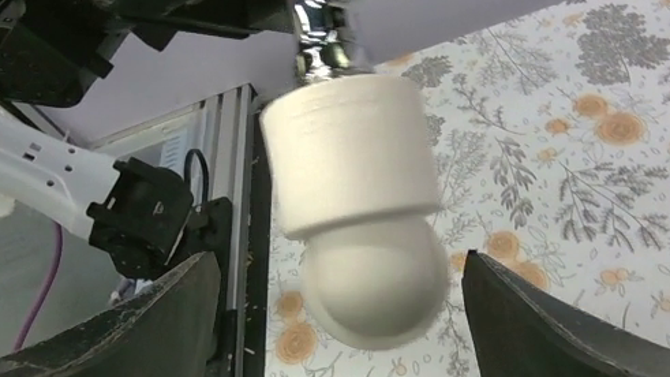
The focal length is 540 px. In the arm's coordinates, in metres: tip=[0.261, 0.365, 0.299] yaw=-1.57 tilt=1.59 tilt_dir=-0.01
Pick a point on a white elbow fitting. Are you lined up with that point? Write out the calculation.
White elbow fitting: at (351, 157)
Where the gripper would land if lowered straight down: (339, 267)
Offset right in the image ≈ 0.018 m
Offset up in the image ≈ -0.008 m, after correcting for the viewing angle (in raw pixels, the point is above the landing spot)
Image right, in the arm's axes = (cos(yaw), sin(yaw)) = (cos(-1.57), sin(-1.57)) = (0.001, -1.000)
Image up, in the arm's axes = (-sin(yaw), cos(yaw)) = (1.000, 0.001)
Move = offset right × image right + offset up × image up = 0.018 × (0.001, -1.000) + (-0.008) × (1.000, 0.001) = (-0.008, -0.018) m
Target = tip + move = (0.261, 0.365) + (-0.008, -0.018) = (0.253, 0.347) m
Distance to move = √((-0.008)² + (-0.018)²) = 0.01970 m
Lined up (within 0.02 m)? 0.01970 < 0.02, so yes
